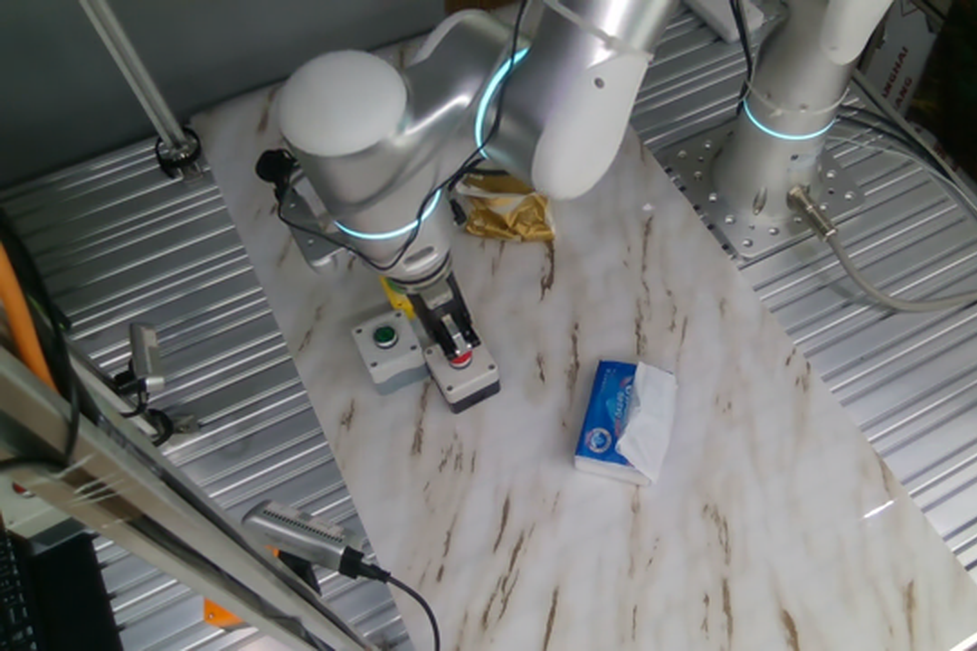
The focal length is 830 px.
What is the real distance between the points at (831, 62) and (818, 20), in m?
0.071
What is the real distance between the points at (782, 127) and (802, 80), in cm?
8.3
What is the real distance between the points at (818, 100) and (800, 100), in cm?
2.3
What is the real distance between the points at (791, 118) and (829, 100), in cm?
5.0
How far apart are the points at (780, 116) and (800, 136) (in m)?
0.045
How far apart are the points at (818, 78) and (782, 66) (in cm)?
4.6
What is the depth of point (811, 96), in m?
1.026
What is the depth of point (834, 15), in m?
0.899
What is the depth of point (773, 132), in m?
1.091
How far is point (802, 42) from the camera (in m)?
0.964
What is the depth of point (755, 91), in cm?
106.9
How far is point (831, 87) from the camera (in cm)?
102.1
